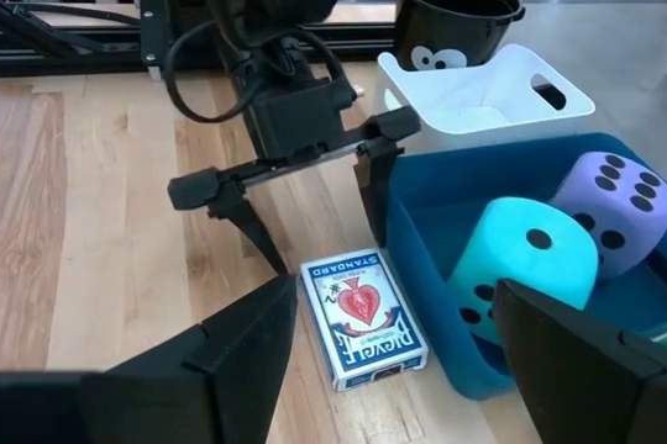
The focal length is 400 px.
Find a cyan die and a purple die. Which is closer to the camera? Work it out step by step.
Cyan die: pixel (525, 267), depth ≈ 24.9 cm
Purple die: pixel (615, 202), depth ≈ 30.0 cm
Comparison: 24.9 < 30.0
Closer: cyan die
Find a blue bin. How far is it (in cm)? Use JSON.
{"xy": [467, 369], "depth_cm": 24.5}
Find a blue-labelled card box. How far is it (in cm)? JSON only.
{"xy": [363, 317], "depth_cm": 28.3}
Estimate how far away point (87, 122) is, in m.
0.400
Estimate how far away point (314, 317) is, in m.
0.285
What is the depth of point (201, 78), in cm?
47.7
